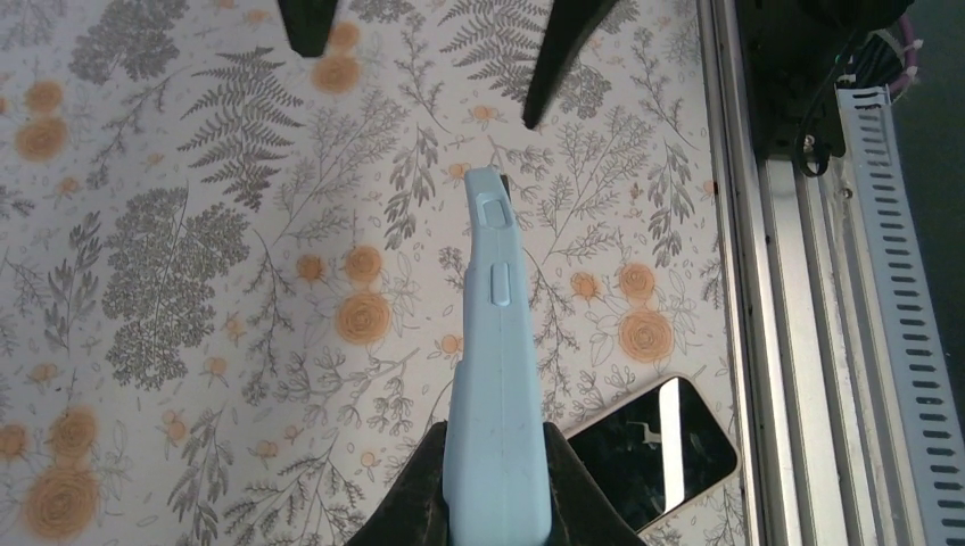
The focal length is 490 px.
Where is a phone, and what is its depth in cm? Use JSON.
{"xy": [654, 449], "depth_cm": 31.9}
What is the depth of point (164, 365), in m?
0.340
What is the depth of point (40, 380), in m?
0.335
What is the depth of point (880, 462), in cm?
32.5
